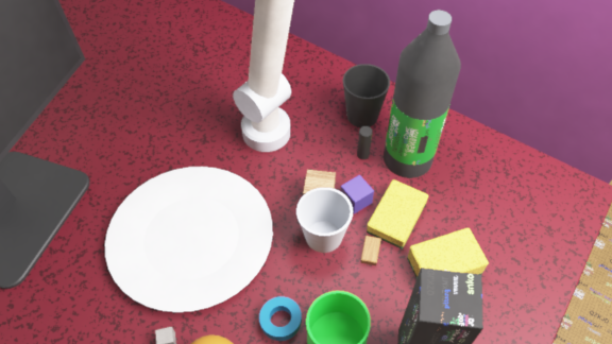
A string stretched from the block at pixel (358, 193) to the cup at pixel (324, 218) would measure 68 mm.
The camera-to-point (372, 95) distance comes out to 1037 mm.
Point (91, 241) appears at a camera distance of 907 mm.
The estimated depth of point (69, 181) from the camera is 961 mm.
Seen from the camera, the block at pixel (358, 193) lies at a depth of 905 mm.
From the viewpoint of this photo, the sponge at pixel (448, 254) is 840 mm away.
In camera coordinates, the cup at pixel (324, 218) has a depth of 911 mm.
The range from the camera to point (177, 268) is 874 mm.
